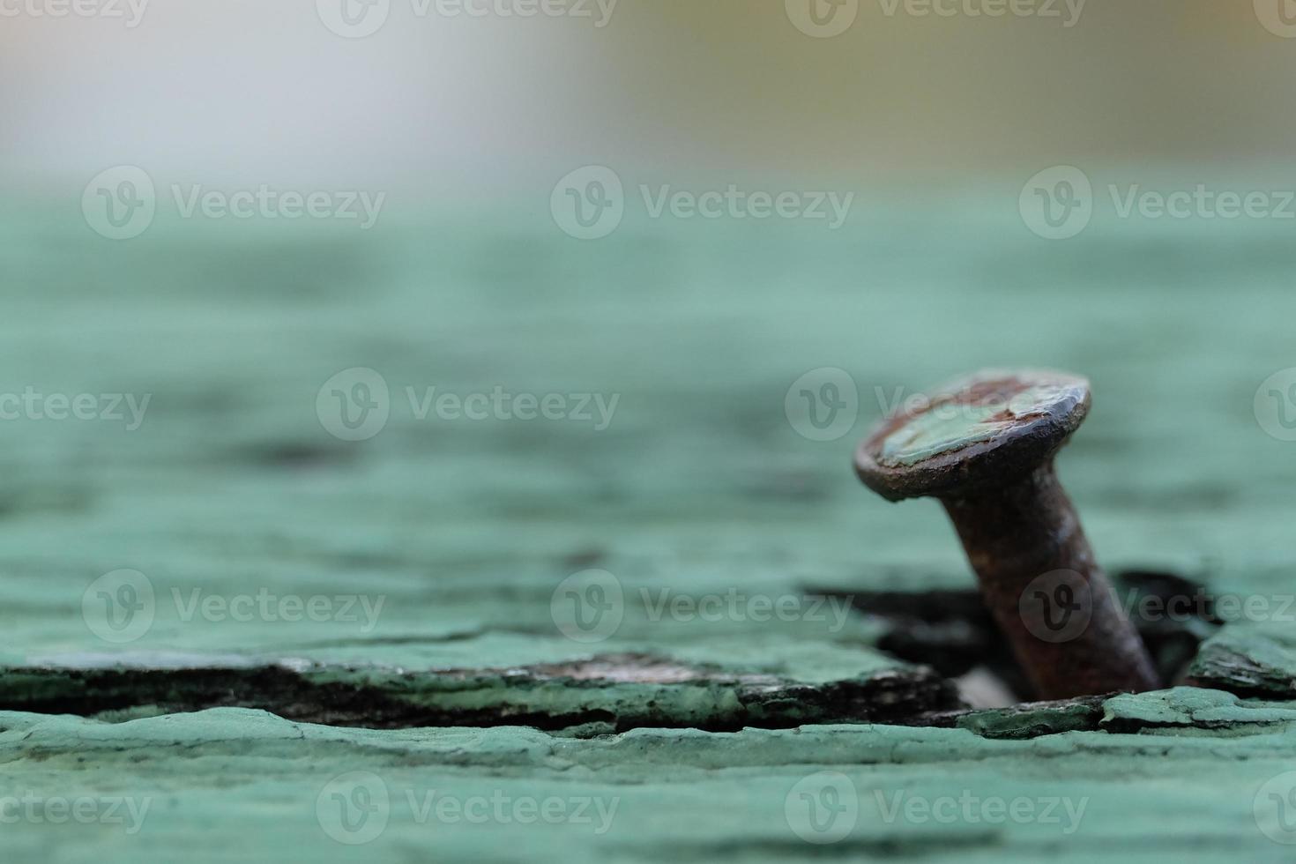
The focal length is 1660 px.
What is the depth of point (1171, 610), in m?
0.069
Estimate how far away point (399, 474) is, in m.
0.081
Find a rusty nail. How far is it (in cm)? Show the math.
Pixel: (1016, 519)
Opposite edges: (943, 388), (1110, 690)
Size in the image = √((1110 - 943)² + (690 - 388)²) = 345 px
Physical size ≈ 1.3 cm
Distance = focal length · physical size / size in the image = 1660 · 1.3 / 345 = 6.3 cm
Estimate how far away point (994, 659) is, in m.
0.071
